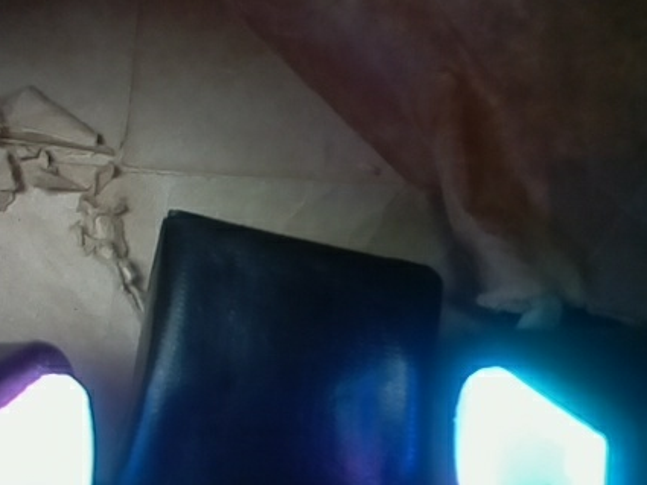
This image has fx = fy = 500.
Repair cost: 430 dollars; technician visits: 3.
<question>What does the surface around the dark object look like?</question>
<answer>It is a pale, beige surface with creases and crumpled, torn-looking bits on the left.</answer>
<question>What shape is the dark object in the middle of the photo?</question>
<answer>Roughly rectangular</answer>
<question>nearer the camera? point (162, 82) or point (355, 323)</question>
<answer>point (355, 323)</answer>
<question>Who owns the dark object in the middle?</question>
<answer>The photo can't tell us who owns it.</answer>
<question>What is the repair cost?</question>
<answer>430 dollars</answer>
